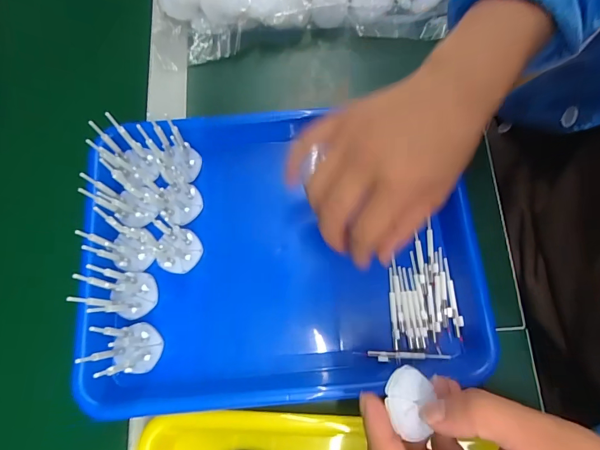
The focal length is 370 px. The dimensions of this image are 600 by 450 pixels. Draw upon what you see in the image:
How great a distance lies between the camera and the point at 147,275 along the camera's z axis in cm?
32.5

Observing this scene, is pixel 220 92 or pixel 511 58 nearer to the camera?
pixel 511 58

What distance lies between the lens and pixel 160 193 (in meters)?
0.33

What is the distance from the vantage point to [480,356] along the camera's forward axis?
0.30 metres

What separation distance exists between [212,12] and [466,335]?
0.38 meters

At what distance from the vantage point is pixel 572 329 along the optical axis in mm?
332

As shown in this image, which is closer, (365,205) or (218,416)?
(365,205)

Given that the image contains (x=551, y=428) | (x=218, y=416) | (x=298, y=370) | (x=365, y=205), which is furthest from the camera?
(x=298, y=370)

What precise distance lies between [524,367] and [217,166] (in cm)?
33.4

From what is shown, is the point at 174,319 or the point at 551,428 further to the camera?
the point at 174,319

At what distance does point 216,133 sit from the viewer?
34.9 cm

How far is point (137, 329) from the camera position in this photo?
309 millimetres

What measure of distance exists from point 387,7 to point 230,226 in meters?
0.27

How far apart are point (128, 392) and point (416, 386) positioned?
0.22 meters

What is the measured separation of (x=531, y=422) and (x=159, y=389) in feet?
0.83

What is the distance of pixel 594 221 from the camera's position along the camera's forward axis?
308mm

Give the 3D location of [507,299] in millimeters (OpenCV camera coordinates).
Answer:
(187, 67, 337)

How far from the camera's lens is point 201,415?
284 mm

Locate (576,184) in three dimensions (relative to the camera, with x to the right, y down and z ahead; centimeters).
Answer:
(24.4, -3.5, 33.0)

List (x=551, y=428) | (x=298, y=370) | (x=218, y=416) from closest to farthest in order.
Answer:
(x=551, y=428)
(x=218, y=416)
(x=298, y=370)

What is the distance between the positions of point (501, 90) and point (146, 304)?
31.6 cm

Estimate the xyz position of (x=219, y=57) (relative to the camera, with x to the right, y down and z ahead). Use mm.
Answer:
(-84, -175, 393)

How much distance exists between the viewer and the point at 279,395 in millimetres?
286
